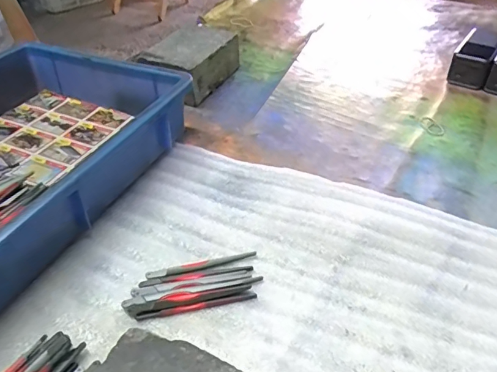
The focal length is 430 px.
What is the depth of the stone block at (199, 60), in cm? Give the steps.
Endpoints: (134, 60), (237, 36)
True span ~ 16.5 cm
Apparent span = sqrt((237 - 134)**2 + (60 - 36)**2) = 106 px
Depth = focal length * true span / apparent span = 430 * 16.5 / 106 = 66.9 cm
